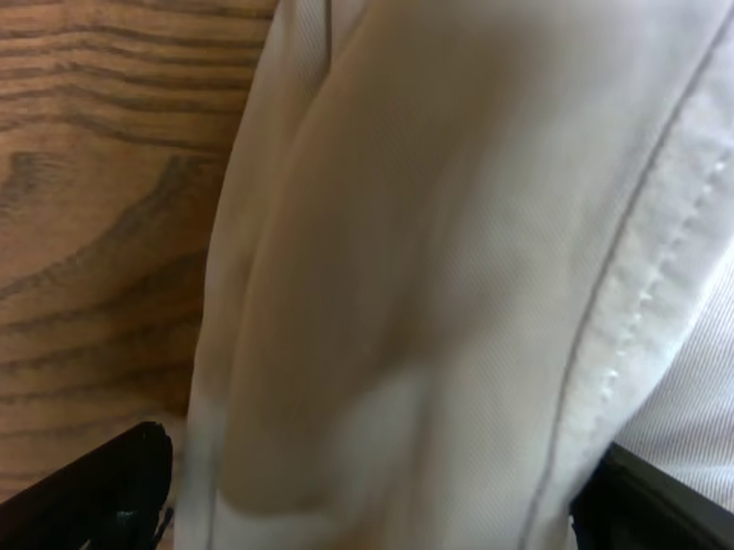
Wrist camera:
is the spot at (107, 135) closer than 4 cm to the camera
no

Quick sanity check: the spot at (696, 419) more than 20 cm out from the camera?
no

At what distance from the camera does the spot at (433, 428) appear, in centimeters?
about 9.2 cm

